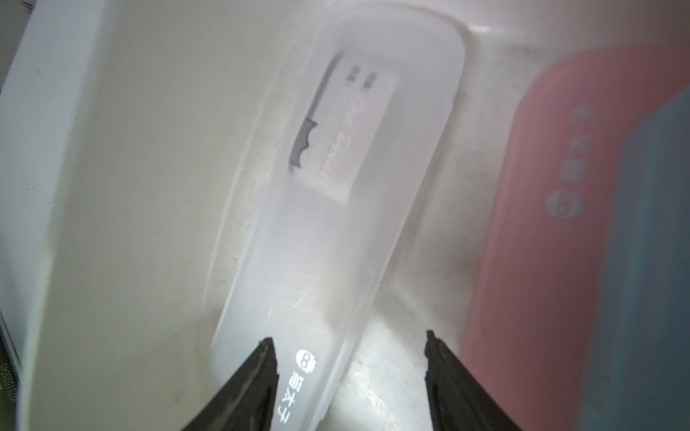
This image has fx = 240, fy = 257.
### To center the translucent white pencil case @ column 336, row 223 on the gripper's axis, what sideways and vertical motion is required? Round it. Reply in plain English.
Translate 1cm to the left and 3cm up.

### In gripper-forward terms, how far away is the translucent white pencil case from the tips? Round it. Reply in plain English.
Close to 5cm.

